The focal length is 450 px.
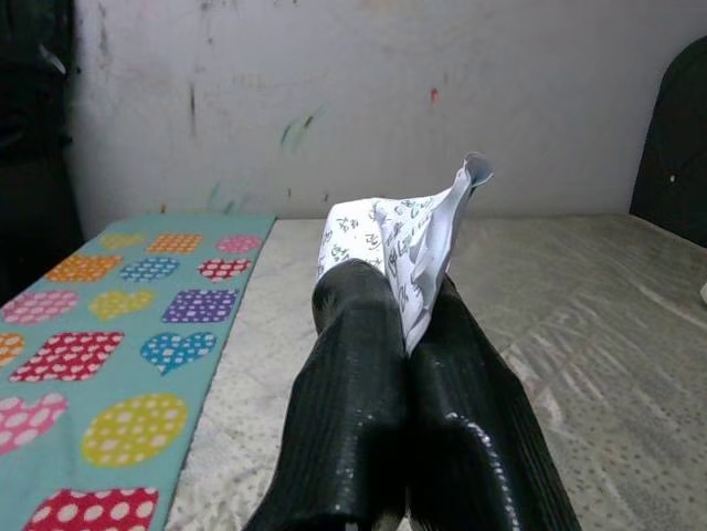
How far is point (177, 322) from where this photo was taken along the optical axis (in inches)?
34.34

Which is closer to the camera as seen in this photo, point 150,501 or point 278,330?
point 150,501

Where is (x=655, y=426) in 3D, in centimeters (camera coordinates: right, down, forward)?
(42.5, 23.0, 63.1)

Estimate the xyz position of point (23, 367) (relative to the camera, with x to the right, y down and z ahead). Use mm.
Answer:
(-538, 173, 739)

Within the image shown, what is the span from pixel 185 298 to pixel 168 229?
0.445 meters

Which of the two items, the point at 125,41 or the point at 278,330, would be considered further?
the point at 125,41

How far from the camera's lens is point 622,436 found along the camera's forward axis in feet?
2.007

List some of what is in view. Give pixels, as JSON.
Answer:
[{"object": "wrapper", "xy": [403, 242]}]

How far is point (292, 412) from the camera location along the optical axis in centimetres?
6.6

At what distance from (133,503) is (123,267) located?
0.696 metres

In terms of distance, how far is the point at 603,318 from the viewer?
0.906 metres

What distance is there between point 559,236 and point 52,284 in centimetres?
134.1

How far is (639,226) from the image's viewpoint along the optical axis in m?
1.433

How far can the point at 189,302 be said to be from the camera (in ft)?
3.102

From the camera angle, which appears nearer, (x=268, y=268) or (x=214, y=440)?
(x=214, y=440)

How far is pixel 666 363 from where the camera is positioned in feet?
2.529

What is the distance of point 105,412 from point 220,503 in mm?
250

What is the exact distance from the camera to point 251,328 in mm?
864
